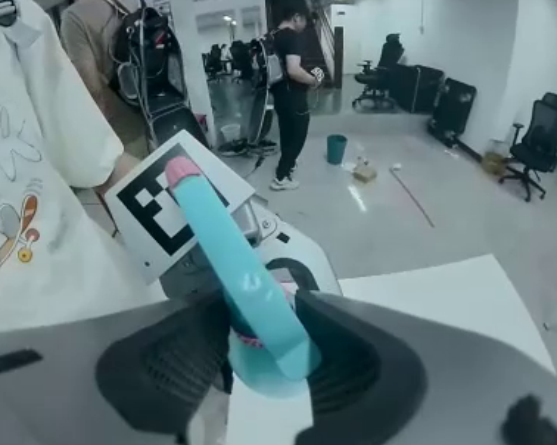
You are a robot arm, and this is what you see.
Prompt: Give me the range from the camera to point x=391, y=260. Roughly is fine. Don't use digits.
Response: Five feet

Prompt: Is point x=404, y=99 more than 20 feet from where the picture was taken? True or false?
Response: False

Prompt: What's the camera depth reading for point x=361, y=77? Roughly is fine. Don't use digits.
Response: Eleven feet

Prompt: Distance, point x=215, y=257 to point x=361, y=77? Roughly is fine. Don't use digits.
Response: Fifteen feet

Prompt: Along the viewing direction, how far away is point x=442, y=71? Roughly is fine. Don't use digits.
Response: Eight feet

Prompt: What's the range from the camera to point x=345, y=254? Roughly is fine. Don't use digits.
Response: Six feet

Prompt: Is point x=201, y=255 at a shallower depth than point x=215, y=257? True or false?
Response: False

